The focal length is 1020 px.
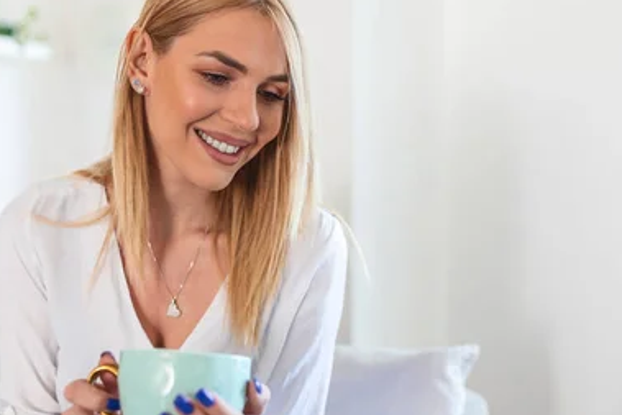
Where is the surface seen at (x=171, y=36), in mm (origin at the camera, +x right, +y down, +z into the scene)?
(-157, -192, 1141)

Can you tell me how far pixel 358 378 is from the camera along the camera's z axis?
1.58 m

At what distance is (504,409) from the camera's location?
2.03 meters

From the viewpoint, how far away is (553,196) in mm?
1936

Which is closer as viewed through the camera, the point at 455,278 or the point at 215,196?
the point at 215,196

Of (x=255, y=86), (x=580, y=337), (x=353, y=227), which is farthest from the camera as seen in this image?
(x=353, y=227)

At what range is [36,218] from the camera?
118 cm

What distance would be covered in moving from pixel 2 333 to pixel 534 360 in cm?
114

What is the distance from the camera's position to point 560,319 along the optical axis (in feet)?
6.31

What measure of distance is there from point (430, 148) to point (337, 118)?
0.22m

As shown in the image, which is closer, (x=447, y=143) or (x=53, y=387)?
(x=53, y=387)

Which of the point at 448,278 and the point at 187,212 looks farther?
the point at 448,278

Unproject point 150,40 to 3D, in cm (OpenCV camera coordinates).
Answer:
(-18, -19, 116)

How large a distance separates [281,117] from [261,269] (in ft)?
0.60

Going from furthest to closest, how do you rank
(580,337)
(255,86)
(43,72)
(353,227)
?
(43,72) > (353,227) > (580,337) > (255,86)

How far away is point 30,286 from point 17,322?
44 millimetres

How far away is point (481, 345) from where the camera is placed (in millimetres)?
2079

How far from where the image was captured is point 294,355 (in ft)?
4.01

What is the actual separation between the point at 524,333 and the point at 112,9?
3.63m

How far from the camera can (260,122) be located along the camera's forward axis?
1.14m

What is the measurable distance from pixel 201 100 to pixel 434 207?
1120 millimetres

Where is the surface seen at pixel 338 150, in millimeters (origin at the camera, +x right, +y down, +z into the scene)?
(61, -126, 2229)

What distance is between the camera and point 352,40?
2206 millimetres
